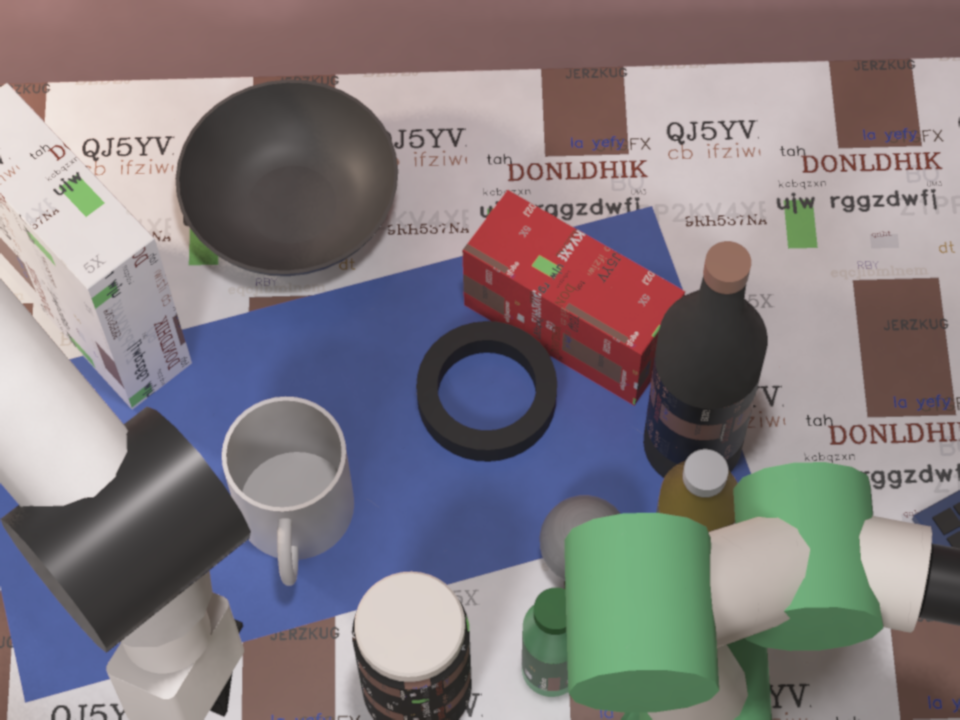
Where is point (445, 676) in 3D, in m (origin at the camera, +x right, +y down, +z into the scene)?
(-0.023, 0.213, 1.517)

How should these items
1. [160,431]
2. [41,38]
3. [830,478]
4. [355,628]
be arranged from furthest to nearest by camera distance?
[41,38]
[355,628]
[830,478]
[160,431]

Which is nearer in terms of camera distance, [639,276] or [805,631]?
[805,631]

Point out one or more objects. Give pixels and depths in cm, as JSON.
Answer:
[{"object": "bottle", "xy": [706, 366], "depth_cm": 153.4}, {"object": "jar", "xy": [413, 649], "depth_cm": 150.5}]

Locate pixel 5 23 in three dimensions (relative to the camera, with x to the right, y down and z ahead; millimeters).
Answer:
(-434, -308, 2060)

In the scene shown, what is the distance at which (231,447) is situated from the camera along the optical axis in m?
1.64

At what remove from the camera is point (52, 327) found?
177.7 centimetres

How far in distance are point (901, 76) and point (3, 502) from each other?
31.73 inches

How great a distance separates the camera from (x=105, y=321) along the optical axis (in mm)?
1610

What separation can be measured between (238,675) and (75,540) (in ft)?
1.80

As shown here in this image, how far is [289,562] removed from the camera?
5.285ft

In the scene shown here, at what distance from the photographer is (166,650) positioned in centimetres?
123.7

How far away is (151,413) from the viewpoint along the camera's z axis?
3.825 feet

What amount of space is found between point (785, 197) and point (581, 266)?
0.737 ft

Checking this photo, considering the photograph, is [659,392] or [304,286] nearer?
[659,392]

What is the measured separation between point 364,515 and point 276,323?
0.583 ft

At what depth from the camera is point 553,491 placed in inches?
67.50

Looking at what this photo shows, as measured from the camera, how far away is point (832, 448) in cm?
172.8
